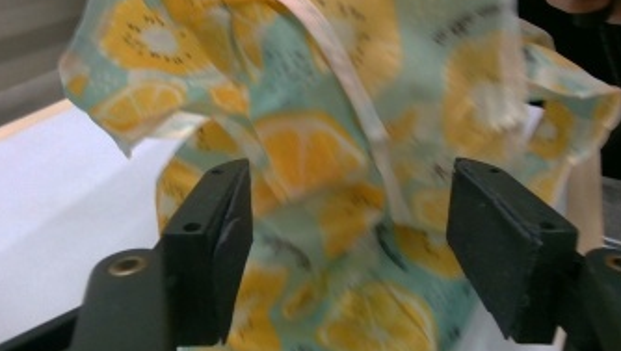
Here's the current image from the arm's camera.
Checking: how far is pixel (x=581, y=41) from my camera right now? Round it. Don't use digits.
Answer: One hundred eight centimetres.
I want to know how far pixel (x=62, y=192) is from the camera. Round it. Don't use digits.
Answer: Thirty-four centimetres.
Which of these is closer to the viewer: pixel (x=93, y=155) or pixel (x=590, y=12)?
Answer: Pixel (x=590, y=12).
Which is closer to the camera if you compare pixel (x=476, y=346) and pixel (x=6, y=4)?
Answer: Pixel (x=476, y=346).
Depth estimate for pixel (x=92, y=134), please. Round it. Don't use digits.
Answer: Forty-one centimetres.
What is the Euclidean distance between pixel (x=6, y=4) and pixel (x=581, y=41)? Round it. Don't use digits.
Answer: One hundred eighty-four centimetres.
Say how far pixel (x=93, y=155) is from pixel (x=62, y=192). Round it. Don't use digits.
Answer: Five centimetres.
